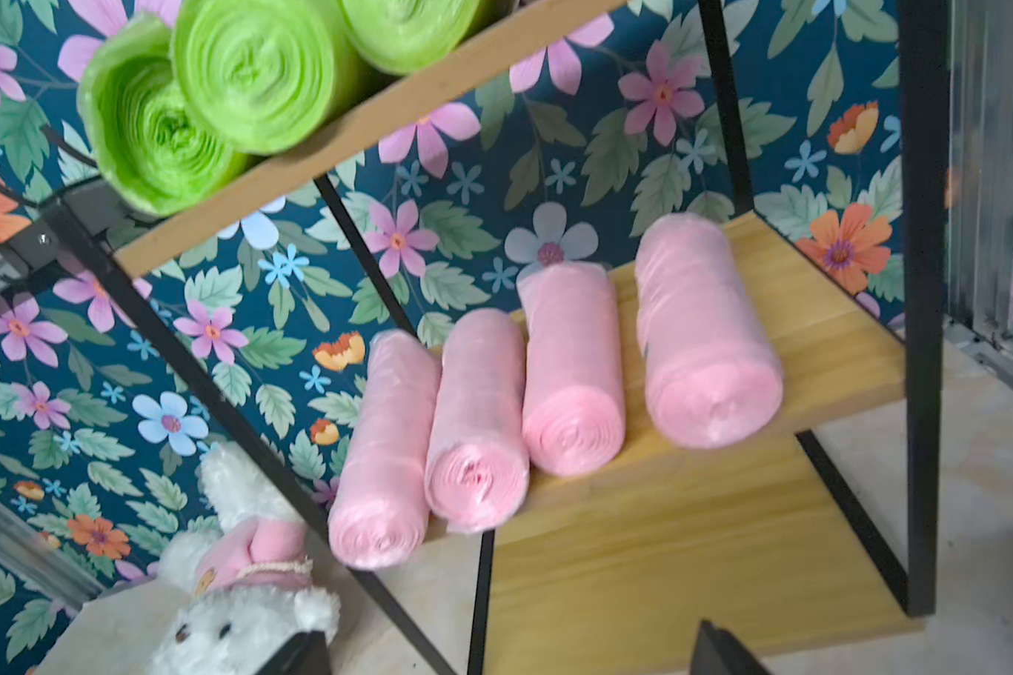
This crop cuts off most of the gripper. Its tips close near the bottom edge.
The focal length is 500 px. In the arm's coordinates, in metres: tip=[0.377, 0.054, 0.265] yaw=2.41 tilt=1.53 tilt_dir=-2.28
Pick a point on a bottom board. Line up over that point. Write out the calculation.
Bottom board: pixel (648, 579)
Where the gripper would land: below the image
Gap right in the image ≈ 0.002 m
Gap up in the image ≈ 0.197 m
Image right, in the arm's axes = (cos(yaw), sin(yaw)) = (cos(2.41), sin(2.41)) = (-0.744, 0.668)
Image up, in the arm's axes = (-sin(yaw), cos(yaw)) = (-0.668, -0.744)
Move = gap right * image right + gap up * image up = 0.002 * (-0.744, 0.668) + 0.197 * (-0.668, -0.744) = (-0.133, -0.145) m
New position = tip + move = (0.377, 0.054) + (-0.133, -0.145) = (0.244, -0.091) m
Distance to move = sqrt((-0.133)^2 + (-0.145)^2) = 0.197 m
Already lined up (within 0.02 m)? 0.197 >= 0.02, so no
